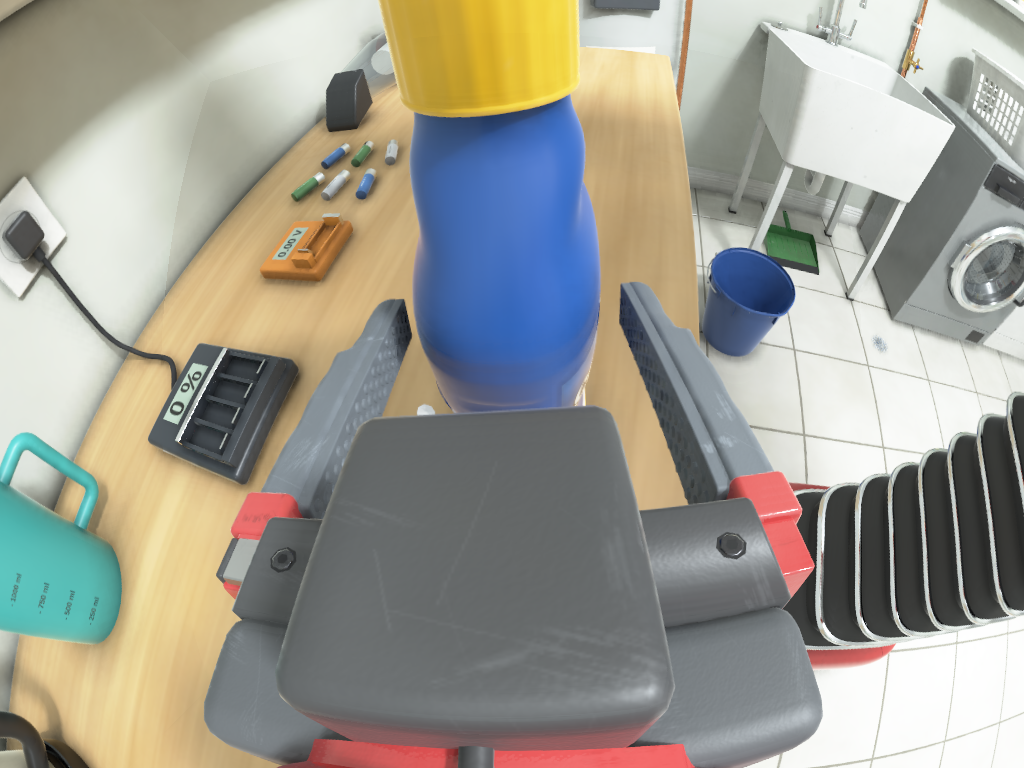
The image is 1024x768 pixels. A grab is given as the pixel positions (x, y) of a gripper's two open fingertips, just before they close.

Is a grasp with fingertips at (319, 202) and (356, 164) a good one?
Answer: No

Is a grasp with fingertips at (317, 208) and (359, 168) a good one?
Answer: Yes

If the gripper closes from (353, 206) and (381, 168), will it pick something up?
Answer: Yes

